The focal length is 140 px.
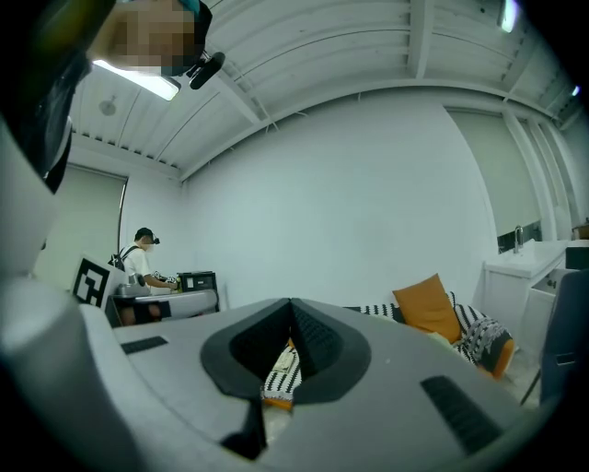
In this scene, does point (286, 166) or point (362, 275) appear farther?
point (286, 166)

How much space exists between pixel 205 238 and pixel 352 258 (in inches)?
76.02

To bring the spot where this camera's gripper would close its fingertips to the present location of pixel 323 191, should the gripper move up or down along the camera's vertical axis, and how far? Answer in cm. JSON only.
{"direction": "up", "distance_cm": 41.6}

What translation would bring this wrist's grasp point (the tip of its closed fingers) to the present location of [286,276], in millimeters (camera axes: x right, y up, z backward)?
(-59, -377, -1190)

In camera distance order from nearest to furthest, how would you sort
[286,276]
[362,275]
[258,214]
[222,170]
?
1. [362,275]
2. [286,276]
3. [258,214]
4. [222,170]

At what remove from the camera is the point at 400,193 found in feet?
3.17

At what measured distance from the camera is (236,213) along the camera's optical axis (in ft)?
5.34

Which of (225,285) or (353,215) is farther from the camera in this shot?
(225,285)

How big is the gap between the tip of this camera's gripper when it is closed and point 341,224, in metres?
1.12

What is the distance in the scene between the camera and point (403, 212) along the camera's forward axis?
95.0cm

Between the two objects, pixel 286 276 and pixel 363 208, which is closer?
pixel 363 208

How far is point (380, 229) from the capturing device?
1017 millimetres

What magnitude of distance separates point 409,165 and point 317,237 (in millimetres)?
1054

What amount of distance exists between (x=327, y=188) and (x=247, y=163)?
1.11 meters

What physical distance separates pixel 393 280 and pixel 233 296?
1704 mm

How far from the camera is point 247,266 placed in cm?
149.5

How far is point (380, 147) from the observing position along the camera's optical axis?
1.04 metres

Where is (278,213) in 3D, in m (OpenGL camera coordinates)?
(-0.153, 0.179, -1.394)

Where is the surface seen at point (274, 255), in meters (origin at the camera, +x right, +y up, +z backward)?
(-0.188, -0.246, -1.369)

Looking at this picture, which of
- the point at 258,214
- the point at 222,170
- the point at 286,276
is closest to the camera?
the point at 286,276

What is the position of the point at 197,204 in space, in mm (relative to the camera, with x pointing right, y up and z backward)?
(-1595, 446, -2029)

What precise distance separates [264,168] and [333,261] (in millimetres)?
1254

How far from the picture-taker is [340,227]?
3.770 ft

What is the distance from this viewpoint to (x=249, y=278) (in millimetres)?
1468

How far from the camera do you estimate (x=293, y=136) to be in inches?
55.61

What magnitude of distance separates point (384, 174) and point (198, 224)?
2.50 meters

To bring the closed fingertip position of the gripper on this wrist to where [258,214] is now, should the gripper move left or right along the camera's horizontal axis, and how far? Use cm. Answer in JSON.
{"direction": "left", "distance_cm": 38.1}
